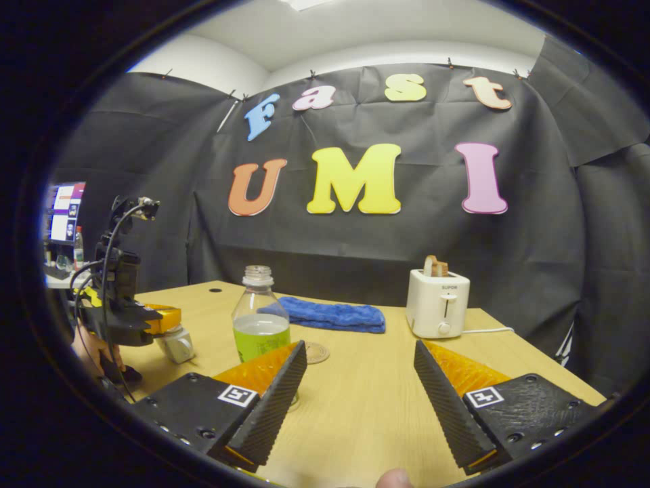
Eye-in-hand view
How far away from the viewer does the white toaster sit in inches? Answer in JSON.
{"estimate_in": 16}
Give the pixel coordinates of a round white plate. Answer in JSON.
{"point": null}
